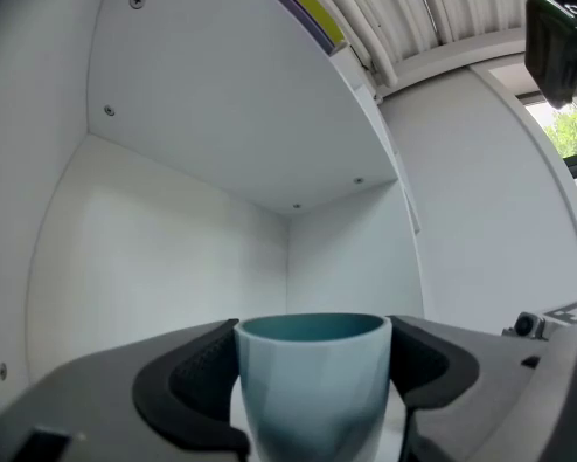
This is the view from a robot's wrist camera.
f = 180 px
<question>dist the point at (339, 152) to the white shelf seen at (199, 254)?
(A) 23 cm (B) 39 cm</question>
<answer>A</answer>
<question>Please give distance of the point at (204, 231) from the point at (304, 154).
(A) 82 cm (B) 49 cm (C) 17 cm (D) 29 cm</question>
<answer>C</answer>
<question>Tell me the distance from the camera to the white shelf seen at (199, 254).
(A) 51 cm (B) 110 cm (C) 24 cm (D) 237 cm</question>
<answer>C</answer>
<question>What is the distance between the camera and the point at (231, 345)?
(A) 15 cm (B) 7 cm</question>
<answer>B</answer>
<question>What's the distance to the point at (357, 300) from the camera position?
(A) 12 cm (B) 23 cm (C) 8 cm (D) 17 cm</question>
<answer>B</answer>
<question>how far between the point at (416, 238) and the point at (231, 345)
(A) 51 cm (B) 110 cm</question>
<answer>A</answer>
